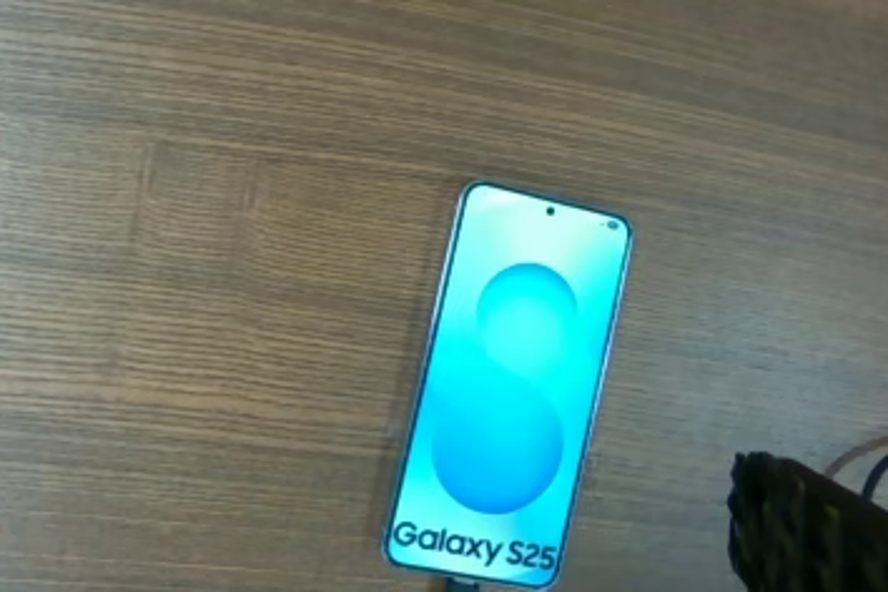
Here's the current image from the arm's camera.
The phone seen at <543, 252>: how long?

146 millimetres

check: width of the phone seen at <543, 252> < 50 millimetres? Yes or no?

No

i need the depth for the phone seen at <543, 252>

310 millimetres

